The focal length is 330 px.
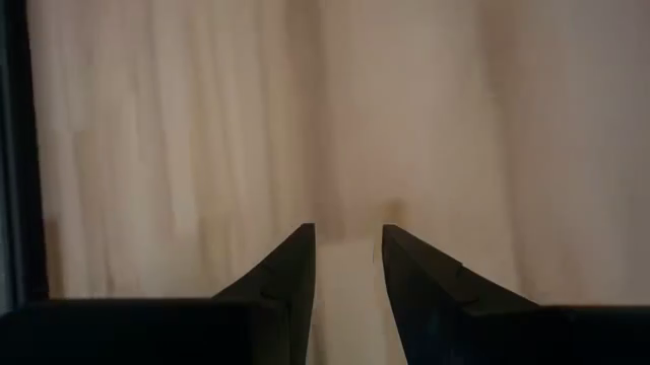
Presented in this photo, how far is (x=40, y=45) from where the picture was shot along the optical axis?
0.977ft

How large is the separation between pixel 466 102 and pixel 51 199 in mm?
357

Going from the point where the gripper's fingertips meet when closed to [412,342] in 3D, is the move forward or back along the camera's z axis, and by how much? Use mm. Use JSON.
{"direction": "back", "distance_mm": 24}

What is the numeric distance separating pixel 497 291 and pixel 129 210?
29.1 centimetres

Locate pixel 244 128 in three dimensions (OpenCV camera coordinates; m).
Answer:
(-0.065, -0.045, 0.257)

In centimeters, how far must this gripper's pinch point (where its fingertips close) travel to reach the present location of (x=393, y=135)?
14.2

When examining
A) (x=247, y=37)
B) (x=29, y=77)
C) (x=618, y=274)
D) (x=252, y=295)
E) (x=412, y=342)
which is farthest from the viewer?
(x=29, y=77)

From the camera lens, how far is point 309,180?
0.246 metres

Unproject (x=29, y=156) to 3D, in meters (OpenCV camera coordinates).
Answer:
(-0.265, -0.026, 0.290)

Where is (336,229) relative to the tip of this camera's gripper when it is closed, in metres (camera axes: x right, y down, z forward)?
(-0.003, 0.013, 0.132)

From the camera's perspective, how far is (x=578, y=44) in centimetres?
21.3

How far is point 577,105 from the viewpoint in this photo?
21.3cm

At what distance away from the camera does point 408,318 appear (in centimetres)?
8.6

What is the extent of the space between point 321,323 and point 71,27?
13.21 inches

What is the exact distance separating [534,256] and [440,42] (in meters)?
0.159

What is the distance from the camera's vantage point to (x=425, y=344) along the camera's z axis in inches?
2.99

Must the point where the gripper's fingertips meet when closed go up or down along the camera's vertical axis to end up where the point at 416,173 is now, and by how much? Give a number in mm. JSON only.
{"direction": "up", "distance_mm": 27}

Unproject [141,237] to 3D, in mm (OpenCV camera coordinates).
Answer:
(-155, 44, 273)

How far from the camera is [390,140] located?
0.236 m

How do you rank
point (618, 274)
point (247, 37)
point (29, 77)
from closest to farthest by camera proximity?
1. point (618, 274)
2. point (247, 37)
3. point (29, 77)

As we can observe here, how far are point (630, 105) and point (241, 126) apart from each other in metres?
0.265

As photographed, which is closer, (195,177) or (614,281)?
(614,281)

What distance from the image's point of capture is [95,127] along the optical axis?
284 millimetres

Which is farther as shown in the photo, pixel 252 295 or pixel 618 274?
pixel 618 274

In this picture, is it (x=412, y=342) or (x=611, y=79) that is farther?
(x=611, y=79)

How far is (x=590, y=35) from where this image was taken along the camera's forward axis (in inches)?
8.34

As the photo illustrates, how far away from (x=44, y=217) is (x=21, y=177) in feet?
0.126
